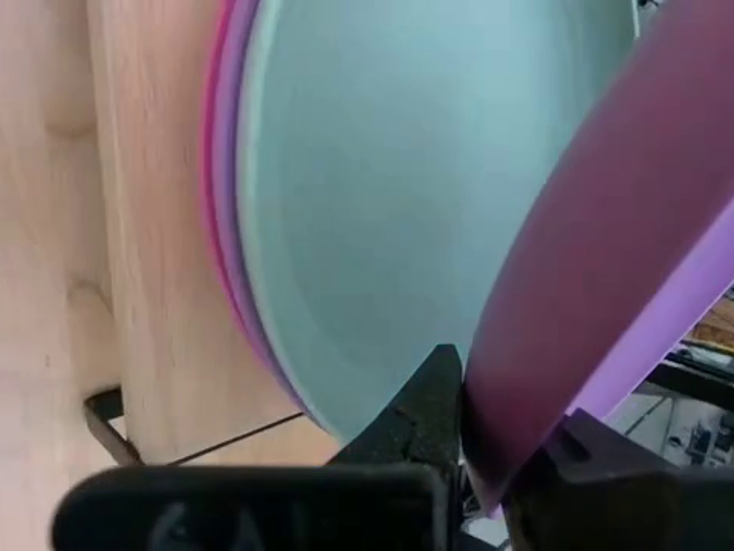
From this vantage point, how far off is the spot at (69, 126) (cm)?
15.3 centimetres
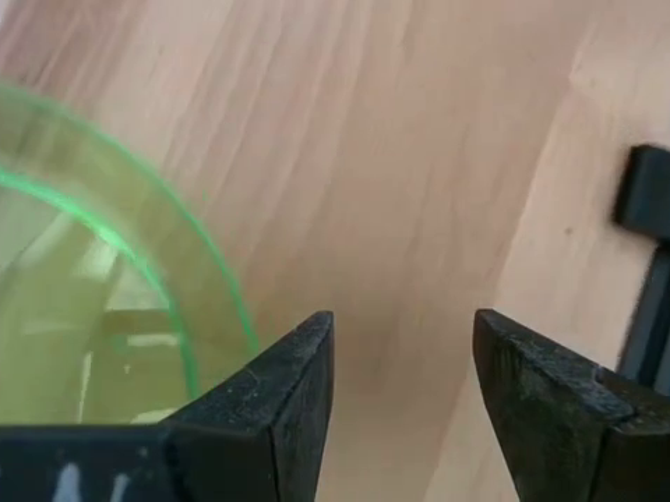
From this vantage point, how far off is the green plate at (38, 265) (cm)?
11.1 centimetres
